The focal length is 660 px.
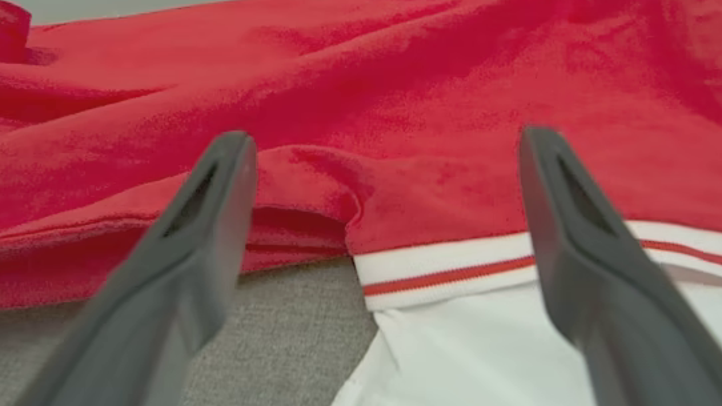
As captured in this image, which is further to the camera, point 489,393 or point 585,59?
point 585,59

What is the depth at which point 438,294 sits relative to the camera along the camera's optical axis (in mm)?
211

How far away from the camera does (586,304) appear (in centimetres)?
8.4

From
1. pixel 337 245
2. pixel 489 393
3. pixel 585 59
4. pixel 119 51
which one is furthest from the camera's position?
pixel 119 51

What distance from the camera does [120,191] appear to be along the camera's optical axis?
24.7cm

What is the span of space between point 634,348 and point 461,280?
138 millimetres

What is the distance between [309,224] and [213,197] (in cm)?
14.1

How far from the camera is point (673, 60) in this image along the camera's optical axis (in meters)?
0.28

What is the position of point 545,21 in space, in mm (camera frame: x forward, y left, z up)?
(307, -89, 87)

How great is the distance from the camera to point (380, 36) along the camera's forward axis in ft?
0.93

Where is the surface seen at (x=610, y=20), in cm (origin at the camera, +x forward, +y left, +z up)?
(29.6, -11.7, 8.5)

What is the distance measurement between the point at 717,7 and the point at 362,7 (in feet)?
0.56

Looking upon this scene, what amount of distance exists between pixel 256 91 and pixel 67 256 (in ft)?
0.30

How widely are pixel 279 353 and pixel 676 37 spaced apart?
209 millimetres

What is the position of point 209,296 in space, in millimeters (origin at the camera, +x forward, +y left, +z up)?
(87, 19, -12)

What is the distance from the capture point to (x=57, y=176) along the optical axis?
0.24m

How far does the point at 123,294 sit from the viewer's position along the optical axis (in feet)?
0.26

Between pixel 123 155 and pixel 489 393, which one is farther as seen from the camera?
pixel 123 155

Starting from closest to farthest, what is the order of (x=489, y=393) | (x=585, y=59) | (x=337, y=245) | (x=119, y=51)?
(x=489, y=393), (x=337, y=245), (x=585, y=59), (x=119, y=51)

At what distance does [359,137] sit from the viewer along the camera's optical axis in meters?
0.28

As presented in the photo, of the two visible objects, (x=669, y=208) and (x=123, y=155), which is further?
(x=123, y=155)

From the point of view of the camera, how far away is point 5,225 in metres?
0.24

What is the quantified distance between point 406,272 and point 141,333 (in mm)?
144
